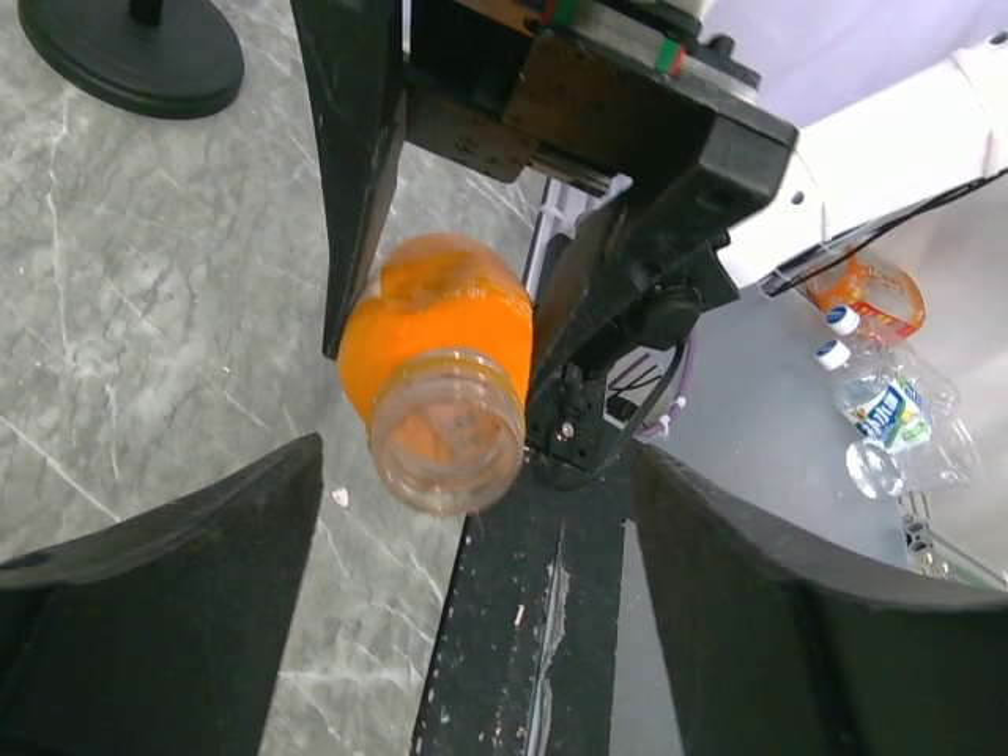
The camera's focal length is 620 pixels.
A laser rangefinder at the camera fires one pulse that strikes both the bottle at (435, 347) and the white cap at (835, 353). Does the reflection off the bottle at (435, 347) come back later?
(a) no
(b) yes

a

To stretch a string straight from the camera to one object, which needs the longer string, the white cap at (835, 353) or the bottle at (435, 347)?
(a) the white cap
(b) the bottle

a

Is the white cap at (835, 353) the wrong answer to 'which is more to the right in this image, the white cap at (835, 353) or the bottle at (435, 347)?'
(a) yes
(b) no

b

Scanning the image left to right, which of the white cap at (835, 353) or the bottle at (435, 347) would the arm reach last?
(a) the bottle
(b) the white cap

b

